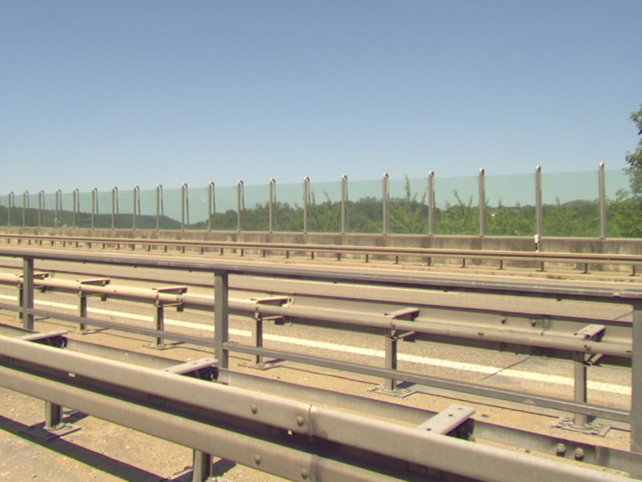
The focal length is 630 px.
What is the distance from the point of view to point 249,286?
15688 mm

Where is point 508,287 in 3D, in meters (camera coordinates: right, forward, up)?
(4.82, 17.53, -1.15)

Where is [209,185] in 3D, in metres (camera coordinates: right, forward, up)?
(-5.79, 32.17, 2.77)

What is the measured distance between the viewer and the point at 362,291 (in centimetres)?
1500

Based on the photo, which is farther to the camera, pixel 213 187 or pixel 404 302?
pixel 213 187

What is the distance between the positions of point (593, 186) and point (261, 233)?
14.4m

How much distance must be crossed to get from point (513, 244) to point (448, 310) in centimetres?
1322

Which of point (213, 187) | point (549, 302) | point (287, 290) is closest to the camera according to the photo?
point (549, 302)

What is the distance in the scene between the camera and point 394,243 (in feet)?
86.7

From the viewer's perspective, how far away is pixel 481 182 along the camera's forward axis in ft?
80.2

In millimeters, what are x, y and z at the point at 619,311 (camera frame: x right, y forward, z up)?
(5198, 12066, -1171)

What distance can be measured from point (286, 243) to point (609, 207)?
13.2 m

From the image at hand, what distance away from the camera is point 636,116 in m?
29.1

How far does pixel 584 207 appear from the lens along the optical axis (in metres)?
22.7

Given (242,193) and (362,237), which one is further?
(242,193)

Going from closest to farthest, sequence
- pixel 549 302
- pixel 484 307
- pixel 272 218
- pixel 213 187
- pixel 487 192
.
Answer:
pixel 484 307
pixel 549 302
pixel 487 192
pixel 272 218
pixel 213 187

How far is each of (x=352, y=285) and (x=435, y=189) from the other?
1032 cm

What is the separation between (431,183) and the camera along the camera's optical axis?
84.1 ft

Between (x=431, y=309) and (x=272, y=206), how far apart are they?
62.8 feet

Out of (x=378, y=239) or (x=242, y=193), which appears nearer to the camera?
(x=378, y=239)

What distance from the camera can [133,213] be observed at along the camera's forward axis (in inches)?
1395

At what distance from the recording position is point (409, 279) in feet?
65.7

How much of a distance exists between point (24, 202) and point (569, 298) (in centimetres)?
3813
